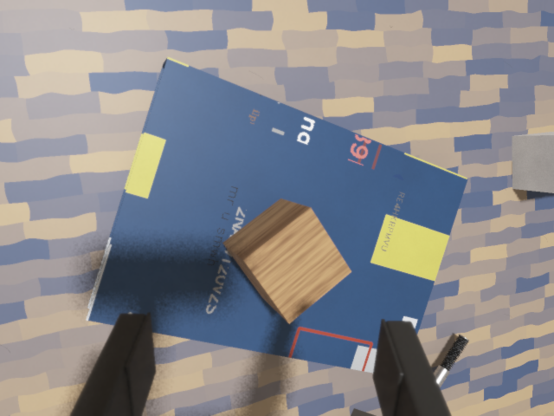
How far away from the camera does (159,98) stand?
212 mm

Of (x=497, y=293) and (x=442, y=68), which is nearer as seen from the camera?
(x=442, y=68)

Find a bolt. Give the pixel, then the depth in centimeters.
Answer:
(450, 359), 30.0 centimeters

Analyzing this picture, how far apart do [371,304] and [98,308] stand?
147 mm

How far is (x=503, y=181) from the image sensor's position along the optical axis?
1.024ft

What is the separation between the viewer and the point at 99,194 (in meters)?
0.225

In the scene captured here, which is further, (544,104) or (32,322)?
(544,104)

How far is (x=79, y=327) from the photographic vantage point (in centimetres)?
23.0

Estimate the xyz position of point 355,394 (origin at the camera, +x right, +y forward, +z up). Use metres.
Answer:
(0.049, 0.292, -0.117)

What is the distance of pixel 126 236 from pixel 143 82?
0.246 ft

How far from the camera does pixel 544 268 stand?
0.336 metres

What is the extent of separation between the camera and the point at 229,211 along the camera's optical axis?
0.230m

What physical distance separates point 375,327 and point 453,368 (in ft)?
0.294

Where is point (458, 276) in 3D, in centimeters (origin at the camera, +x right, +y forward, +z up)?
(12.0, 30.9, -4.6)

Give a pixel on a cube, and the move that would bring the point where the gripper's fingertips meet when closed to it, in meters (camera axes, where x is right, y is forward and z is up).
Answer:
[288,257], offset (0.008, 0.077, 0.016)

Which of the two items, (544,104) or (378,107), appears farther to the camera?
(544,104)

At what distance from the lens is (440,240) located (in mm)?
277

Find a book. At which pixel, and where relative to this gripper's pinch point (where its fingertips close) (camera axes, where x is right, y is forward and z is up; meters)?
(233, 178), offset (-0.018, 0.103, 0.052)

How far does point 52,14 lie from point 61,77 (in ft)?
0.091

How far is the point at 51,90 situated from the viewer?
0.698 ft
